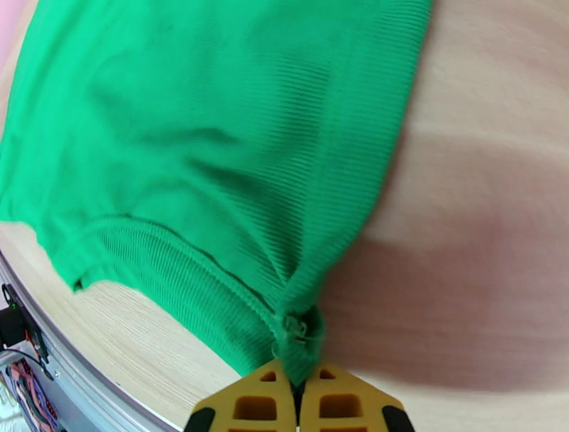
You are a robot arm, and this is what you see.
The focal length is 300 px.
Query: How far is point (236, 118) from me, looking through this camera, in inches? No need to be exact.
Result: 4 inches
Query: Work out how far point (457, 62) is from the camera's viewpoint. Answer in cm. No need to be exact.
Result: 7 centimeters
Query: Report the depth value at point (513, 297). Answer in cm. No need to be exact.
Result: 7 centimeters
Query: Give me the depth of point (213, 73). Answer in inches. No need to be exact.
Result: 4 inches
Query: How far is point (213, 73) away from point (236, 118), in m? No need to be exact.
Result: 0.02 meters
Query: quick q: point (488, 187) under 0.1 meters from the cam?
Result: yep
